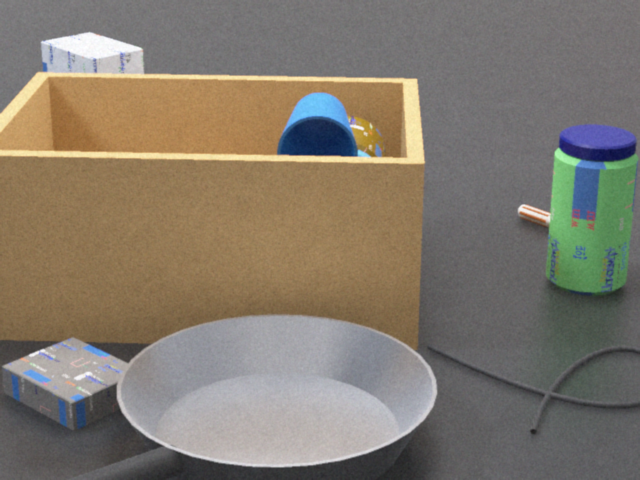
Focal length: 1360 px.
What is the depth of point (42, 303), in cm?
117.5
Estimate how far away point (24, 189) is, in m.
1.14
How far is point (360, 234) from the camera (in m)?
1.14
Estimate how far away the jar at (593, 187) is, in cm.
128.0
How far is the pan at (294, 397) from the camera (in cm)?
100.5
